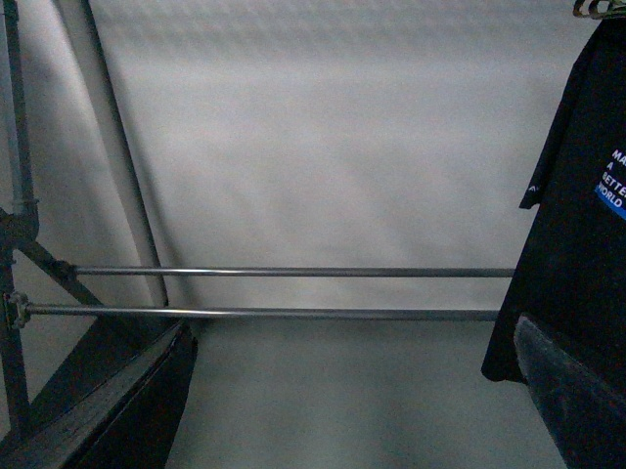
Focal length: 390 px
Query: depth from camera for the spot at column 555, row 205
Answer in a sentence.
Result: Relative to the camera, the spot at column 555, row 205 sits at a depth of 682 millimeters.
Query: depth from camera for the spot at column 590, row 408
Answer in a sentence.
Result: Relative to the camera, the spot at column 590, row 408 sits at a depth of 74 millimeters.
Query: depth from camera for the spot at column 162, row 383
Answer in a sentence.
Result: Relative to the camera, the spot at column 162, row 383 sits at a depth of 81 millimeters.
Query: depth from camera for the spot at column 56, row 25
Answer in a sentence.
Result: Relative to the camera, the spot at column 56, row 25 sits at a depth of 1021 millimeters.
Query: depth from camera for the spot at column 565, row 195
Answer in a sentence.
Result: Relative to the camera, the spot at column 565, row 195 sits at a depth of 666 millimeters.
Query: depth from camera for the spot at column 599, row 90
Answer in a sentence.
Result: Relative to the camera, the spot at column 599, row 90 sits at a depth of 593 millimeters.
